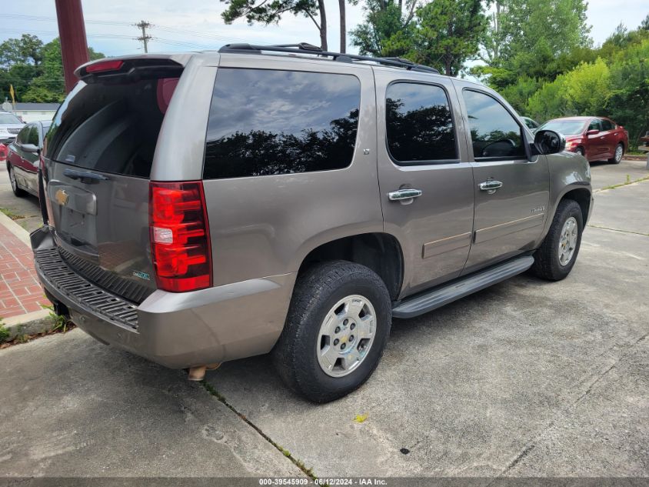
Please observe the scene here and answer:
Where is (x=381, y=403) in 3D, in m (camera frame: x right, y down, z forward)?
(0.33, 0.93, 2.86)

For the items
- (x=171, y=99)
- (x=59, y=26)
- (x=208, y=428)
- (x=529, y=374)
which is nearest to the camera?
(x=171, y=99)

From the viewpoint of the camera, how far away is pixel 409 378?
3.13 metres

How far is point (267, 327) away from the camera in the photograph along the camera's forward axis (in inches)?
97.7

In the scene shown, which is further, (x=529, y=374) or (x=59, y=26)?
(x=59, y=26)

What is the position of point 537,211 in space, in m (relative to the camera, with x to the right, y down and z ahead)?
(1.84, -0.27, 4.25)

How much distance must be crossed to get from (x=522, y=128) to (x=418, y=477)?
3.01m

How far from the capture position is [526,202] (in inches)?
161

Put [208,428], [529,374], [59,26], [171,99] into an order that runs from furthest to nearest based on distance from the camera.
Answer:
[59,26]
[529,374]
[208,428]
[171,99]

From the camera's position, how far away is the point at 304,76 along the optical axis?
2633 millimetres

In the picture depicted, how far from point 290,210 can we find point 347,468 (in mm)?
1273

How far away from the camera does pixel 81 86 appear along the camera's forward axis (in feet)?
9.81

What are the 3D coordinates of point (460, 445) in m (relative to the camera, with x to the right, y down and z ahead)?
(0.69, 1.02, 2.49)

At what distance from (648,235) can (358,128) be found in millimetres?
5944

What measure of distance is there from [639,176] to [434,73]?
1272 centimetres

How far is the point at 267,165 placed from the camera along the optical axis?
239 cm

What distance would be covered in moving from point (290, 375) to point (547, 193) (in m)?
2.97

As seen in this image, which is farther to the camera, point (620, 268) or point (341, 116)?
point (620, 268)

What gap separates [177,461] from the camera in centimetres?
239

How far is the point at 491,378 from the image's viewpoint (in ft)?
10.2

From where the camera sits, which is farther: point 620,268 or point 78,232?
point 620,268

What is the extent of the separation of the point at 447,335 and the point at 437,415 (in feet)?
3.51

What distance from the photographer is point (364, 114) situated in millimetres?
2871
